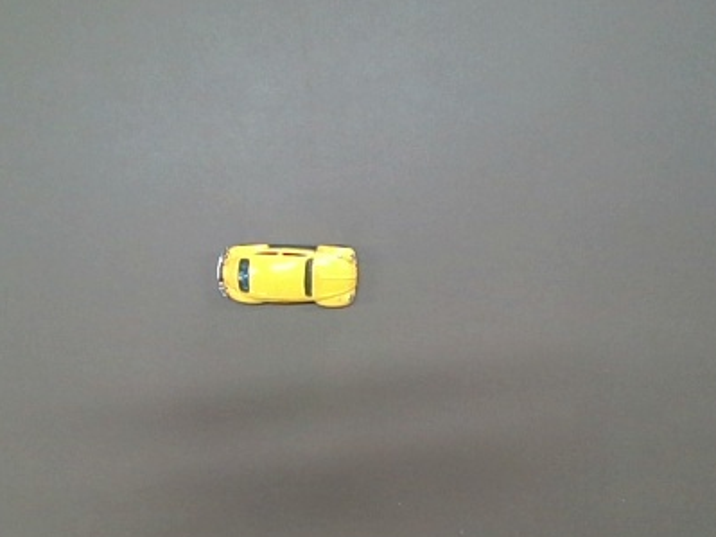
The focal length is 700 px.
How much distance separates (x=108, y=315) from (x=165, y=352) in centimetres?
5.5

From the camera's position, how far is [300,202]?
55.8 cm

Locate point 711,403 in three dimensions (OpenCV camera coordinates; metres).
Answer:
(0.297, 0.114, 0.591)

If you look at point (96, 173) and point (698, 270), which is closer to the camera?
point (96, 173)

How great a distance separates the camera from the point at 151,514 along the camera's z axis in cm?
56.8

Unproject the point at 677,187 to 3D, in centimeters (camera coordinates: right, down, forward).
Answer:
(25.4, -6.3, 57.6)

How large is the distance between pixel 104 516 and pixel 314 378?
21.8 centimetres

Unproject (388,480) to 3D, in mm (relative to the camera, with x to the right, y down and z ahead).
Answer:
(26, 180, 579)

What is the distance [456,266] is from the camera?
1.869 feet

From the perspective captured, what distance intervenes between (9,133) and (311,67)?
24.1cm

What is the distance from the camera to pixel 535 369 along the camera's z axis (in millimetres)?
580

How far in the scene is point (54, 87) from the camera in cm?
53.9

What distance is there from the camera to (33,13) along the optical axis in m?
0.535

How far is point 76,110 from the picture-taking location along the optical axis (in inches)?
21.33

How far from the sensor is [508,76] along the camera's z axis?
0.561 metres

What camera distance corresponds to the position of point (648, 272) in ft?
1.902

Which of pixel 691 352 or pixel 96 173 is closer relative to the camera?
pixel 96 173

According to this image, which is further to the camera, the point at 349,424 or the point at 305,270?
the point at 349,424

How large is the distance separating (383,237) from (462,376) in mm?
132

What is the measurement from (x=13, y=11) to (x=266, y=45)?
194mm

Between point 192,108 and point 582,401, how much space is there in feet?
1.297
